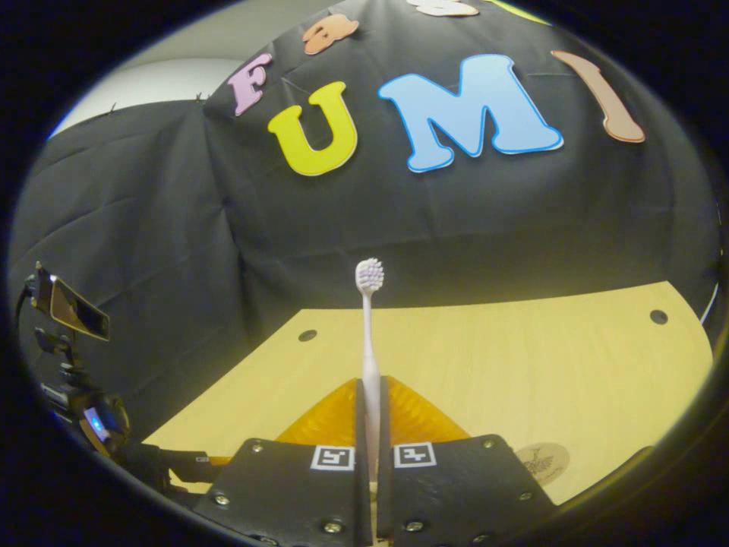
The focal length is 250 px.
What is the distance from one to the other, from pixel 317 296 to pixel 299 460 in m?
0.759

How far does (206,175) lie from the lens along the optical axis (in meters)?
0.729

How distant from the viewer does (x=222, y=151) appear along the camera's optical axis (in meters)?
0.726

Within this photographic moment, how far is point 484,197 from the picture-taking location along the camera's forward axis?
0.465m

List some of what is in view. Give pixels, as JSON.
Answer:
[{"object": "small screen", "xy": [80, 309]}, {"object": "coaster", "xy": [543, 462]}, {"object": "pink toothbrush", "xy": [368, 334]}]

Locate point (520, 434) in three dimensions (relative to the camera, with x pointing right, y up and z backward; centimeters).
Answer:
(19.5, -22.8, -19.3)

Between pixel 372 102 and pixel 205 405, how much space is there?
92.7 cm

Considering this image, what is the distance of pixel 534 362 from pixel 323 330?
504 millimetres

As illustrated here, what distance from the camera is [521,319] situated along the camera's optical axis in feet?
1.394

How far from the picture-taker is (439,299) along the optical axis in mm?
630

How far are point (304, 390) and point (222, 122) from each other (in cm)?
110.8

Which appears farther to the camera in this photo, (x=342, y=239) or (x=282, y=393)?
(x=342, y=239)

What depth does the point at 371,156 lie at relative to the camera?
1.832ft

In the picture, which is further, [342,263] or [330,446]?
[342,263]

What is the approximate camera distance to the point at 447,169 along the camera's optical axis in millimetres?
485

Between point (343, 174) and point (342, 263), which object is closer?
point (343, 174)

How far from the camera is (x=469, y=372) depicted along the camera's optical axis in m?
0.343

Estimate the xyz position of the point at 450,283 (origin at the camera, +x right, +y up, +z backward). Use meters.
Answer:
(0.221, -0.029, -0.598)
